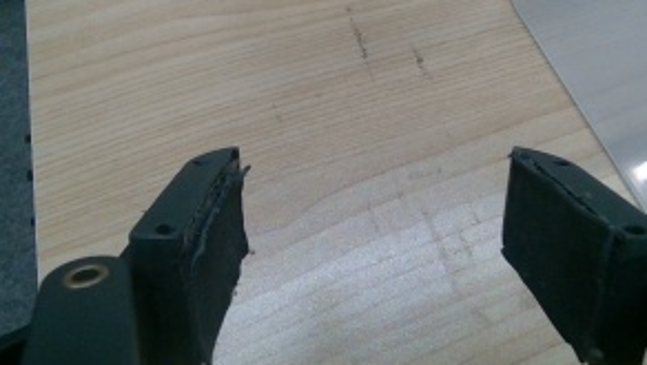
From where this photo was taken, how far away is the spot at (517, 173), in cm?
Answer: The depth is 9.4 centimetres.
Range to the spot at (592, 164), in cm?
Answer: Roughly 17.5 centimetres from the viewpoint.
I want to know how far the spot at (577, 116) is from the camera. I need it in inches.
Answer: The spot at (577, 116) sits about 7.2 inches away.
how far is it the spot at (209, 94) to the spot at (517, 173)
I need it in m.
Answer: Best guess: 0.147 metres.
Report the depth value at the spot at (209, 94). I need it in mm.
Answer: The depth is 207 millimetres.
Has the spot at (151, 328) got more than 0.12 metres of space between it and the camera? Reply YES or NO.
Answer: NO.
